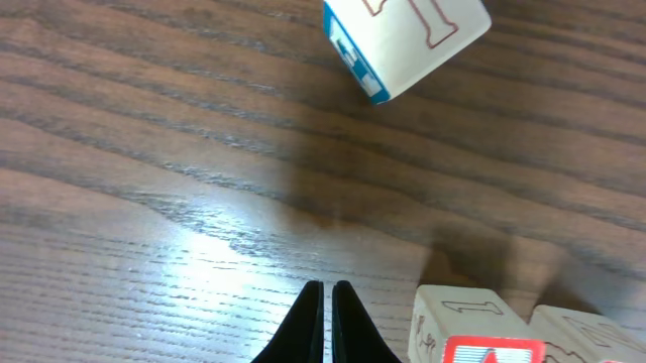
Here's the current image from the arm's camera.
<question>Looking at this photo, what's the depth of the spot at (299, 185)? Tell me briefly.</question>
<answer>Close to 11.3 centimetres.</answer>
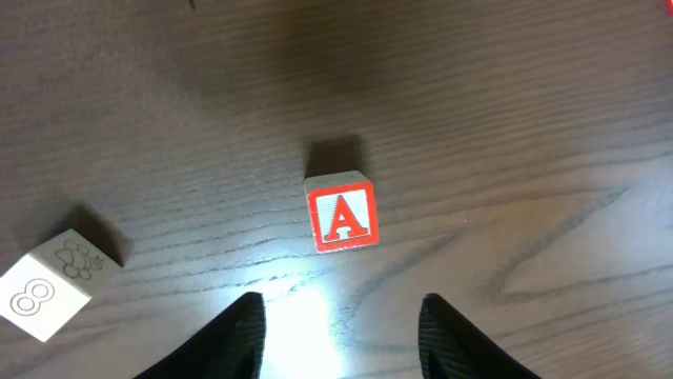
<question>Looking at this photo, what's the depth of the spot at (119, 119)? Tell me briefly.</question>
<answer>Close to 15.6 centimetres.</answer>
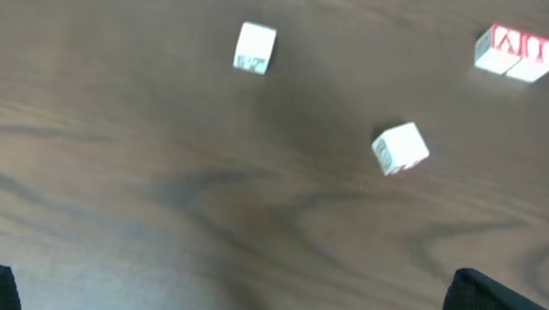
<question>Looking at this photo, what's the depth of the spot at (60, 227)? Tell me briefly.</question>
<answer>Close to 35.2 centimetres.</answer>
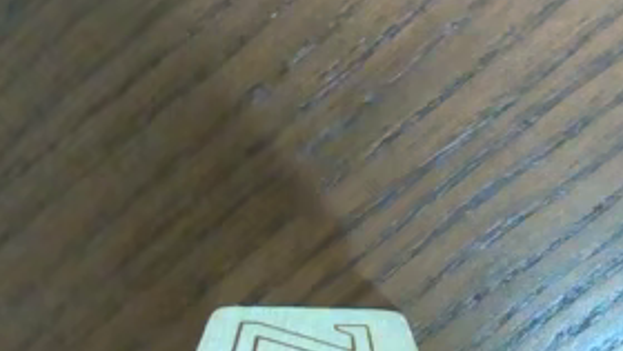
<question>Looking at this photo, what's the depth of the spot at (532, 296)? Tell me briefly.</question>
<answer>Close to 11.3 centimetres.</answer>
